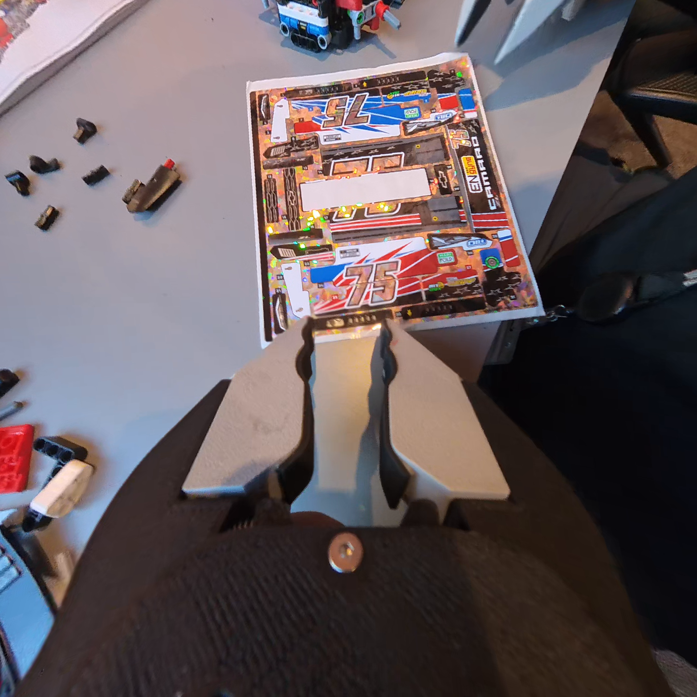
Input: Tell me the distance from the camera to the part-built model at (x=320, y=22).
Options: 20.2 cm | 13.8 cm
Output: 20.2 cm
Input: depth of the instruction booklet at (x=49, y=45)
Options: 22.1 cm | 44.6 cm
Output: 22.1 cm
Input: How far back from the lens is the grey table at (x=170, y=301)?
Options: 9.1 cm | 17.5 cm
Output: 17.5 cm
Input: Report the point-to-point distance between the part-built model at (x=320, y=22) and the instruction booklet at (x=49, y=45).
Options: 12.8 cm | 33.9 cm | 20.8 cm | 55.2 cm
Output: 20.8 cm
Input: Estimate the distance between the camera and the surface at (x=56, y=319).
Options: 5.0 cm | 11.5 cm | 17.4 cm | 7.6 cm
Output: 17.4 cm
Input: Is the surface at (x=89, y=78) or the surface at (x=141, y=244) the nearer one?
Options: the surface at (x=141, y=244) | the surface at (x=89, y=78)
Output: the surface at (x=141, y=244)
Input: Between the surface at (x=394, y=323) and the surface at (x=125, y=160), which is nearer the lens?
Options: the surface at (x=394, y=323) | the surface at (x=125, y=160)
Output: the surface at (x=394, y=323)
